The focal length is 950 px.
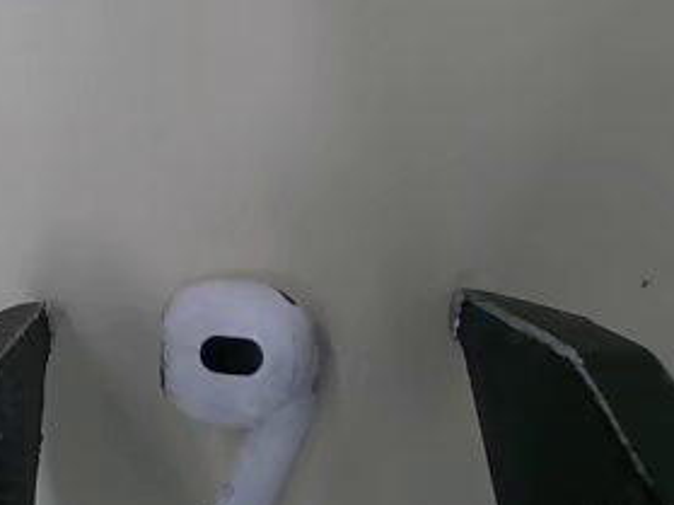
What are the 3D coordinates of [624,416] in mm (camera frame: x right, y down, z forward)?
(21, 12, 74)

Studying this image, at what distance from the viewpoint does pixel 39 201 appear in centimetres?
9.6

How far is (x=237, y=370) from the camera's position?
0.320 feet

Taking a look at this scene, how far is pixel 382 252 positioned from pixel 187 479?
34 mm

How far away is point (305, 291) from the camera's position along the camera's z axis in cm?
10.1

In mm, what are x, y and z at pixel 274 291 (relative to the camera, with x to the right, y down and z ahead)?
(-7, 4, 98)

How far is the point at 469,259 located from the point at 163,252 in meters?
0.03

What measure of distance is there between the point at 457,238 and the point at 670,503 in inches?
1.54

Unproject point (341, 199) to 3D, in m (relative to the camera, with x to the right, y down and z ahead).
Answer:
(0.000, -0.005, 0.099)

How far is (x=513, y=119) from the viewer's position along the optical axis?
98 millimetres

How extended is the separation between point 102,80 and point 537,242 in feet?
0.16

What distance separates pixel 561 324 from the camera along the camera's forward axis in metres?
0.09

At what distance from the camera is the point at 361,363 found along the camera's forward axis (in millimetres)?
104

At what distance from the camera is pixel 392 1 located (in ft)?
0.31

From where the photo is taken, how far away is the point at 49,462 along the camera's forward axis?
0.340 feet

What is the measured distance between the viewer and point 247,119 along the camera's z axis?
0.10 meters
